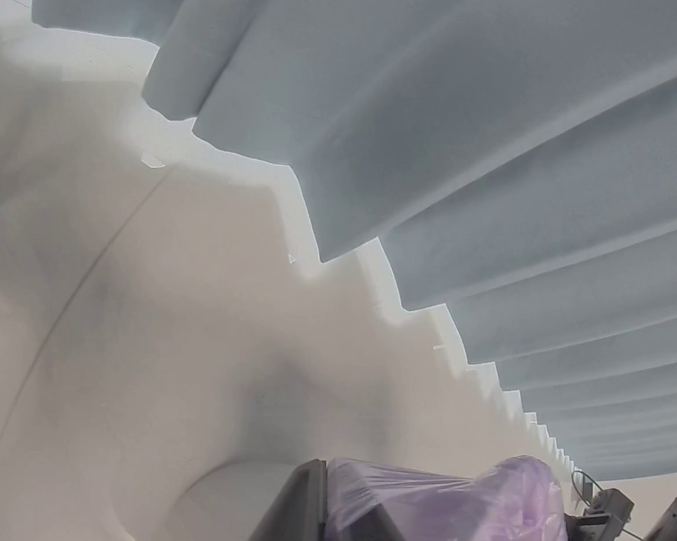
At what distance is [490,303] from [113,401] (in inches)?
21.43

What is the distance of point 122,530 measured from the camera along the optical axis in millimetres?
143

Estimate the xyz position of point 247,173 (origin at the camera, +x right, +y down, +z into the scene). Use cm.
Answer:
(-11.3, -12.6, 36.5)

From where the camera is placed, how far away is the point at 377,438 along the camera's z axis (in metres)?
0.363

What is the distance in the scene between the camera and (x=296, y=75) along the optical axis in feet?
0.812

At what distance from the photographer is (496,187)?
33.7cm

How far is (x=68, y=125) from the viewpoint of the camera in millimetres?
223

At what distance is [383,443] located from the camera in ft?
1.204

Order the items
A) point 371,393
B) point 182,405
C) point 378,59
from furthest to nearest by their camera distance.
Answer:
point 371,393 → point 378,59 → point 182,405

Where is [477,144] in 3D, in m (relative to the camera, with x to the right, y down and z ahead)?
(0.114, -0.105, 0.228)

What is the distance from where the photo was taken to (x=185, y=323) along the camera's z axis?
25.0 centimetres

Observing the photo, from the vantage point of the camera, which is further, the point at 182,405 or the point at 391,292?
the point at 391,292

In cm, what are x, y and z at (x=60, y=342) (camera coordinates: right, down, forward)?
(-21.7, 5.0, 17.2)

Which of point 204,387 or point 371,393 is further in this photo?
point 371,393

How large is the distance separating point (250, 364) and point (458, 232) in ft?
0.989

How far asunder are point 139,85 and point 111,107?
5.8 cm

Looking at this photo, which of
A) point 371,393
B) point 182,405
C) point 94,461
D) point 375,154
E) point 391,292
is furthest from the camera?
point 391,292

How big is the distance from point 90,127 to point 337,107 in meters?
0.261

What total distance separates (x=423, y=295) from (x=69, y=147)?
1.531 ft

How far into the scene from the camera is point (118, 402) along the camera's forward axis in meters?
0.186

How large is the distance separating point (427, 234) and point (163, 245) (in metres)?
0.328

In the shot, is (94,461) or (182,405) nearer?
(94,461)

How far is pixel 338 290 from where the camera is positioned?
1.317 ft
